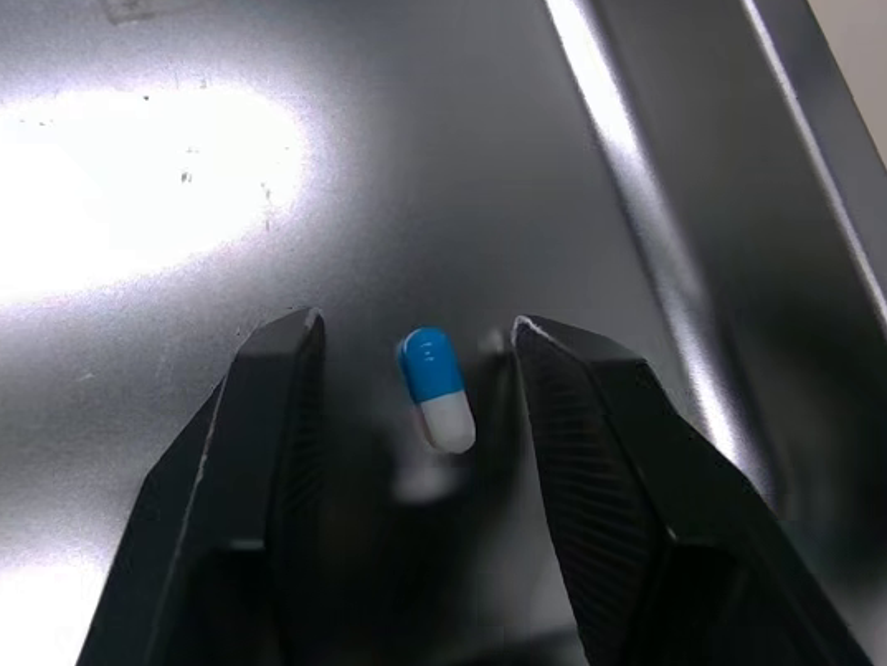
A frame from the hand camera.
Locate the blue-white capsule in 3D relative to the camera. Output x, y, z in mm, where the axes are x right, y up, z backward. (9, -12, -102)
